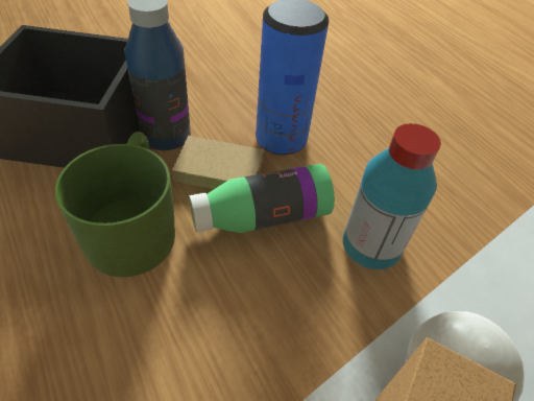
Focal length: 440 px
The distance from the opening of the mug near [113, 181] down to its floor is 60 millimeters.
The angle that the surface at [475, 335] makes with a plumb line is 79°.
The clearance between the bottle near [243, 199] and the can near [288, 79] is 43 millimeters.
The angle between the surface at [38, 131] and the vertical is 0°.
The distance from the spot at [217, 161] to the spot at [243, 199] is 77 millimeters.
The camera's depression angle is 49°.
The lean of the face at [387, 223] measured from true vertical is 0°.
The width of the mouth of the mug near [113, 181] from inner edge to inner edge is 73 millimeters.
